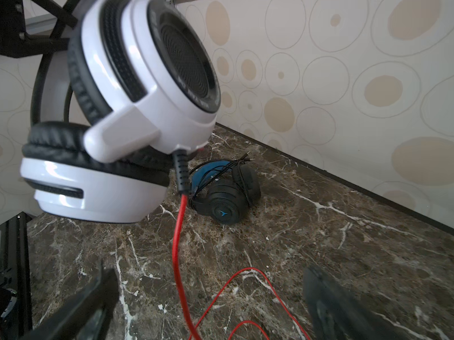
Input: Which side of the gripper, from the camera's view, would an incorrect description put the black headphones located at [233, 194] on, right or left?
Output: left
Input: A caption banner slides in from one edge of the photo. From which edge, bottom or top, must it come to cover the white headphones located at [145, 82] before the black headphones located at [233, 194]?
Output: top
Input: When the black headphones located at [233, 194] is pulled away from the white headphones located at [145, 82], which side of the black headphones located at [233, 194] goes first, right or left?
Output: right
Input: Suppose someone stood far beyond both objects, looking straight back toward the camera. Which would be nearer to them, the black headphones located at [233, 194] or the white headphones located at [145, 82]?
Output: the black headphones
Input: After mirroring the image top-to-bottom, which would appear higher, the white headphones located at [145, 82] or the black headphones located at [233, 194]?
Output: the black headphones
